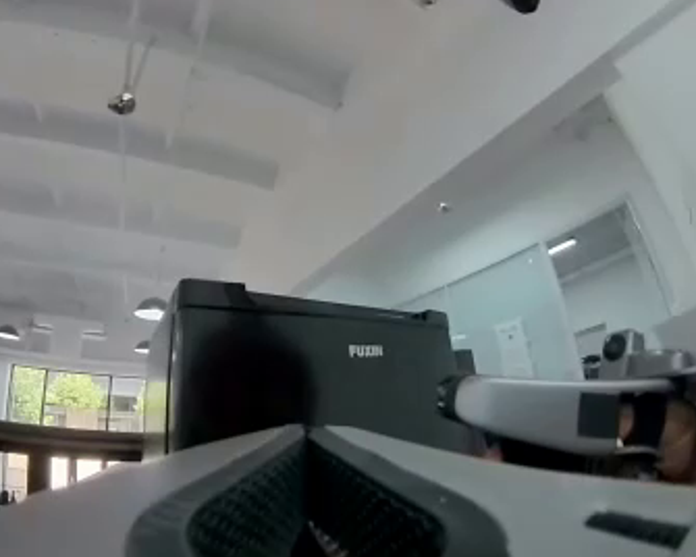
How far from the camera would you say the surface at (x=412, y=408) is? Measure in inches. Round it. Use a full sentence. From where the picture was taken, the surface at (x=412, y=408) is about 15 in away.
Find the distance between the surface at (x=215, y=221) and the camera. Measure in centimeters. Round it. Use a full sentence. The camera is separated from the surface at (x=215, y=221) by 445 cm.
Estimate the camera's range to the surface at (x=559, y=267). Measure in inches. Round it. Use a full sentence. Relative to the camera, the surface at (x=559, y=267) sits at a depth of 203 in.
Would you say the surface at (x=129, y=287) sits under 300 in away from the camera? yes
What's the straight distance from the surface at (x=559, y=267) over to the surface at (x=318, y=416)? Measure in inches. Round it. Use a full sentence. The vector from the surface at (x=559, y=267) to the surface at (x=318, y=416) has a length of 243 in.
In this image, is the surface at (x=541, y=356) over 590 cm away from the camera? no
